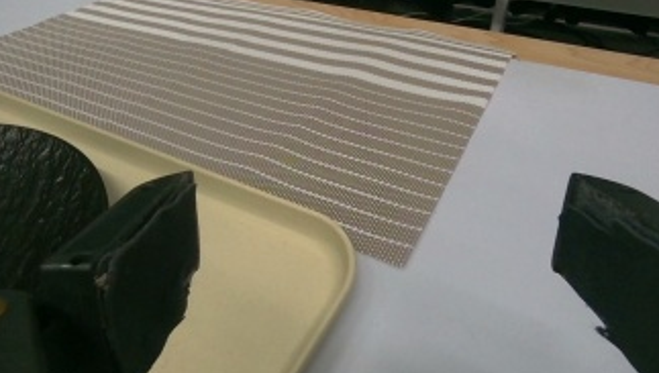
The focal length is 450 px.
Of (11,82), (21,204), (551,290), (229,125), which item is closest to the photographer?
(551,290)

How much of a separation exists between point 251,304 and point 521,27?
6.474 ft

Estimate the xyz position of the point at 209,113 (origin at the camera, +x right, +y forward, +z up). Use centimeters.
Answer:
(-8.4, 30.8, 5.1)

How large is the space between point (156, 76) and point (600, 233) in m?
0.349

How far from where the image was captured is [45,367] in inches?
2.04

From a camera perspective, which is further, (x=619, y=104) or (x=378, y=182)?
(x=619, y=104)

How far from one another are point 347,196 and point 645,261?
18.0cm

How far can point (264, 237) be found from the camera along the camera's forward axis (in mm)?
218

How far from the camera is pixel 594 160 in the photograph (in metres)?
0.258

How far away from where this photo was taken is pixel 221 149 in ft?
0.904

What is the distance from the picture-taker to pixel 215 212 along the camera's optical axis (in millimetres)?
231

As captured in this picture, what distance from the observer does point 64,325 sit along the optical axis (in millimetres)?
66

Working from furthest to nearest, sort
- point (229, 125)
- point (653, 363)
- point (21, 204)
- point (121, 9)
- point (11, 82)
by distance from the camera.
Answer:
point (121, 9) > point (11, 82) > point (229, 125) > point (21, 204) > point (653, 363)

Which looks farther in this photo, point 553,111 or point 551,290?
point 553,111

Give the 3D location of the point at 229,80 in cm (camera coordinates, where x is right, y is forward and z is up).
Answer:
(-7.8, 34.3, 8.3)

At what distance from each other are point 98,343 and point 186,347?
120 mm

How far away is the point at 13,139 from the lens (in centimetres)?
25.1

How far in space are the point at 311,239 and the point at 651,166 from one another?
201 millimetres

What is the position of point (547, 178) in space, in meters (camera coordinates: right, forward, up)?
(0.122, 0.247, 0.005)

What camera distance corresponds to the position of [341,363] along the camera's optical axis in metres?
0.172

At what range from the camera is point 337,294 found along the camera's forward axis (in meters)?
0.185

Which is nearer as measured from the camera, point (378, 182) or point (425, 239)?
point (425, 239)

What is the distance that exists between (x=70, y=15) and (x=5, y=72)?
13.3cm
